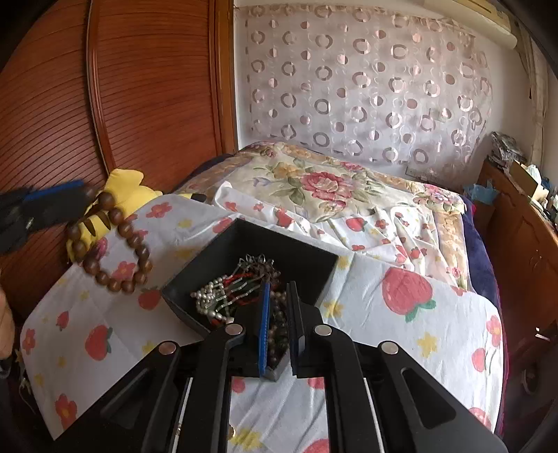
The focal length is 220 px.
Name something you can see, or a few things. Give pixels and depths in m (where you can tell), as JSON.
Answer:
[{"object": "wardrobe", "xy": [140, 86], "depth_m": 0.587}, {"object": "strawberry-print bedsheet", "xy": [401, 314], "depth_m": 0.209}, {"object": "black tray", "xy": [209, 258], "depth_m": 0.225}, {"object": "brown bead bracelet", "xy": [112, 244]}]

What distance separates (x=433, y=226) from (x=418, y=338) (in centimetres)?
77.9

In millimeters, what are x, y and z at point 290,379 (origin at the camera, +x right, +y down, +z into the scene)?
(11, 133, 165)

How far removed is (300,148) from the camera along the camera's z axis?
50.07 inches

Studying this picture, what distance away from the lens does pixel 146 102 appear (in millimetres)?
657

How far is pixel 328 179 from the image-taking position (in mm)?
1034

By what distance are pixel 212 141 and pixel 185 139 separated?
0.218 metres

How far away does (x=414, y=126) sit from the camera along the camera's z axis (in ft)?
4.476

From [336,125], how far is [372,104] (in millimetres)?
390

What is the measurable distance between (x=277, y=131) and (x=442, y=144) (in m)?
1.567

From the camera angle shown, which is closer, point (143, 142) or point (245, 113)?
point (143, 142)

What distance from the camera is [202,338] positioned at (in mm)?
195

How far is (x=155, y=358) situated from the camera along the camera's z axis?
2.24 inches

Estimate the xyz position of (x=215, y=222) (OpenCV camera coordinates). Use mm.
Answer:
(-102, -21, 338)

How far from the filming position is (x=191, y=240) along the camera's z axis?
0.307 metres

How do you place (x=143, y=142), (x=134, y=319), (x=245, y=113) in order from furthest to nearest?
(x=245, y=113) → (x=143, y=142) → (x=134, y=319)

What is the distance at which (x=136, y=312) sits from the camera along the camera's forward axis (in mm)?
210

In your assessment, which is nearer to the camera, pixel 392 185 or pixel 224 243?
pixel 224 243
